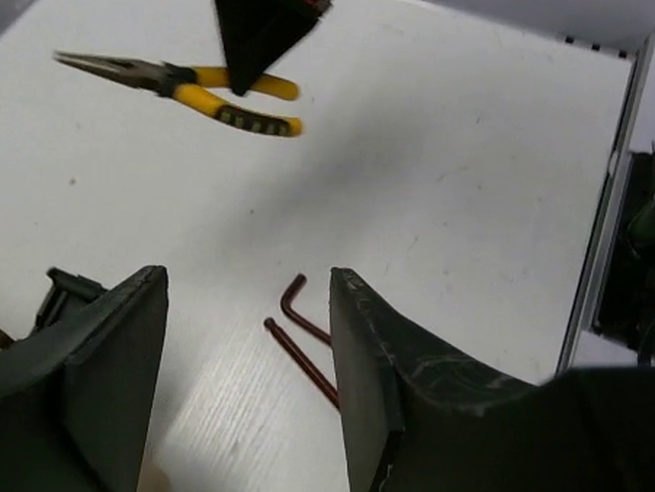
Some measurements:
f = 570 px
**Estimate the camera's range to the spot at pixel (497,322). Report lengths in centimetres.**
50.7

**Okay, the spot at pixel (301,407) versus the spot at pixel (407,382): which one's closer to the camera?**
spot at pixel (407,382)

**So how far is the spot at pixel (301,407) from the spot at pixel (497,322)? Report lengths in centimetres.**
18.2

